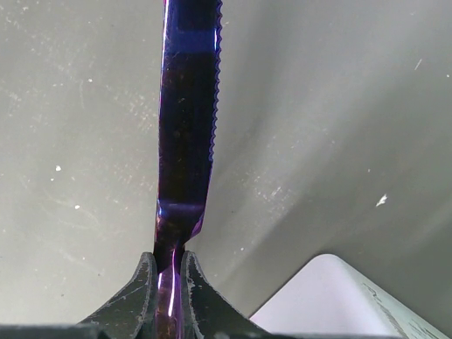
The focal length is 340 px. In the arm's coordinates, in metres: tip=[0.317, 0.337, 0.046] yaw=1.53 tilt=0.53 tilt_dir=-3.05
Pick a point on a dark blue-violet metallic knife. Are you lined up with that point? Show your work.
Dark blue-violet metallic knife: pixel (191, 21)
Going straight down, the gripper lands at: (177, 233)
Error right in the image ~ 0.008 m
Error up in the image ~ 0.089 m
Image right, in the arm's axes = (cos(yaw), sin(yaw)) = (cos(1.53), sin(1.53)) = (0.041, 0.999)
Image up, in the arm's axes = (-sin(yaw), cos(yaw)) = (-0.999, 0.041)
Move = error right * image right + error up * image up = 0.008 * (0.041, 0.999) + 0.089 * (-0.999, 0.041) = (-0.089, 0.012) m
Target = tip + move = (0.317, 0.337) + (-0.089, 0.012) = (0.228, 0.349) m
Length of the move = sqrt((-0.089)**2 + 0.012**2) = 0.090 m
Lined up (within 0.02 m)? 0.090 >= 0.02, so no
